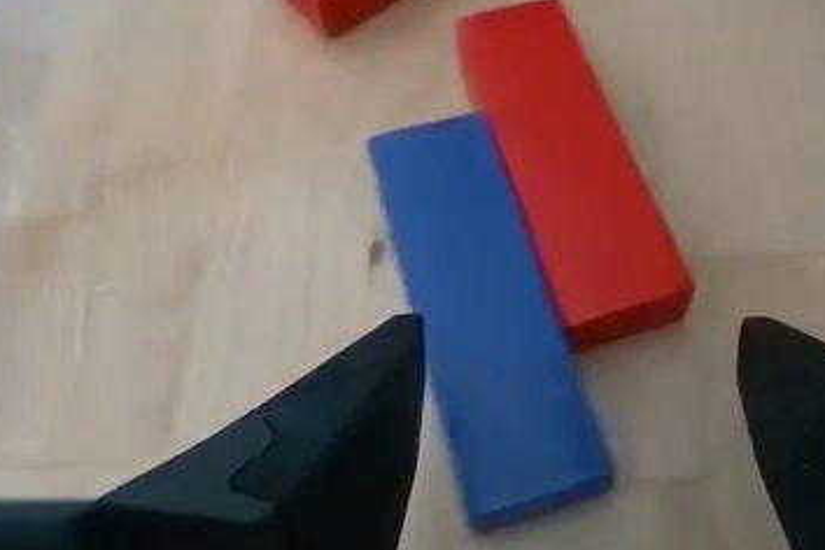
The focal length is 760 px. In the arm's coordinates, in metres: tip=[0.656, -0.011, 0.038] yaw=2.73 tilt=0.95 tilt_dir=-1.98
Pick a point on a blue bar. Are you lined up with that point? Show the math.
Blue bar: at (488, 322)
Spot straight below the gripper: (573, 407)
Error right in the picture ≈ -0.014 m
Error up in the picture ≈ 0.016 m
Picture right, in the arm's axes = (cos(yaw), sin(yaw)) = (cos(2.73), sin(2.73)) = (-0.916, 0.400)
Picture up, in the arm's axes = (-sin(yaw), cos(yaw)) = (-0.400, -0.916)
Move = error right × picture right + error up × picture up = -0.014 × (-0.916, 0.400) + 0.016 × (-0.400, -0.916) = (0.006, -0.020) m
Goal = tip + move = (0.656, -0.011) + (0.006, -0.020) = (0.662, -0.031) m
Distance to move = √(0.006² + (-0.020)²) = 0.021 m
Lined up (within 0.02 m)? 0.021 ≥ 0.02, so no
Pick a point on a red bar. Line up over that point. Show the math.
Red bar: at (574, 164)
Spot straight below the gripper: (573, 407)
Error right in the picture ≈ 0.002 m
Error up in the picture ≈ 0.048 m
Picture right, in the arm's axes = (cos(yaw), sin(yaw)) = (cos(2.73), sin(2.73)) = (-0.916, 0.400)
Picture up, in the arm's axes = (-sin(yaw), cos(yaw)) = (-0.400, -0.916)
Move = error right × picture right + error up × picture up = 0.002 × (-0.916, 0.400) + 0.048 × (-0.400, -0.916) = (-0.021, -0.043) m
Goal = tip + move = (0.656, -0.011) + (-0.021, -0.043) = (0.635, -0.054) m
Distance to move = √((-0.021)² + (-0.043)²) = 0.048 m
Lined up before moving (within 0.02 m)? 0.048 ≥ 0.02, so no
